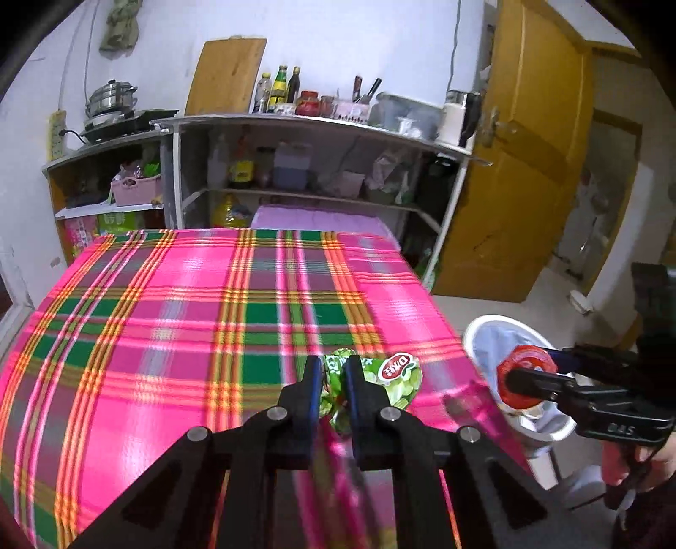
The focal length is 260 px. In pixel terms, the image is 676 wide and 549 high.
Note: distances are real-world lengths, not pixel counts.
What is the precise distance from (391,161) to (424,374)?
92.9 cm

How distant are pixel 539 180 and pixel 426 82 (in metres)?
0.75

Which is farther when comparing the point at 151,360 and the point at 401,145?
the point at 401,145

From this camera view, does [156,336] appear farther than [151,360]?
Yes

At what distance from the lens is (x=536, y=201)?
994 mm

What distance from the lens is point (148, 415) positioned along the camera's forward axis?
0.15 meters

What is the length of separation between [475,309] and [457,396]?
122.8 centimetres

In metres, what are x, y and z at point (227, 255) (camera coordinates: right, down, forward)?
(-0.158, -0.059, 0.358)

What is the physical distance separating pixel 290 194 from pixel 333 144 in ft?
1.13

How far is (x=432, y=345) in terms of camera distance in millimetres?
275

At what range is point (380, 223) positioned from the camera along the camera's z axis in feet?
3.55

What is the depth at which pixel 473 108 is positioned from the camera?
1.975 feet

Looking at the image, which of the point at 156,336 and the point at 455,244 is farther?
the point at 455,244

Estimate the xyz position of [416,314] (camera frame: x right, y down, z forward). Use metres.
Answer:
(0.103, 0.024, 0.317)

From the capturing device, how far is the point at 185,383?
0.618 feet

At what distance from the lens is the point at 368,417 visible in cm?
7.7

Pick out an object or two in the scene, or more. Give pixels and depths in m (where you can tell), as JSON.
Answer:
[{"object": "worktop", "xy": [169, 317], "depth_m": 0.243}, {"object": "green wrapper", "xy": [380, 380]}]

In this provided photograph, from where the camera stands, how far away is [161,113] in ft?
2.10
